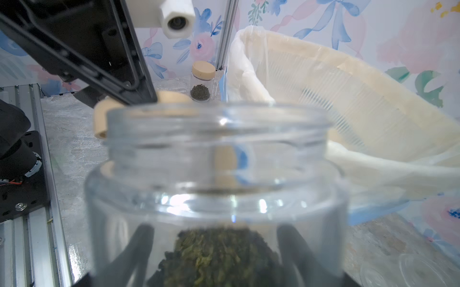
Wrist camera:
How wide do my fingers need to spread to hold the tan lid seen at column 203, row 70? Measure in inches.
Best guess: 3.1 in.
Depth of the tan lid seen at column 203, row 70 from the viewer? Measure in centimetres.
54.2 cm, roughly.
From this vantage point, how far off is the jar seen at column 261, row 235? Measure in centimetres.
Roughly 28.1 cm.
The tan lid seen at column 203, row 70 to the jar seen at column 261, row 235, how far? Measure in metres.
I get 0.479 m.
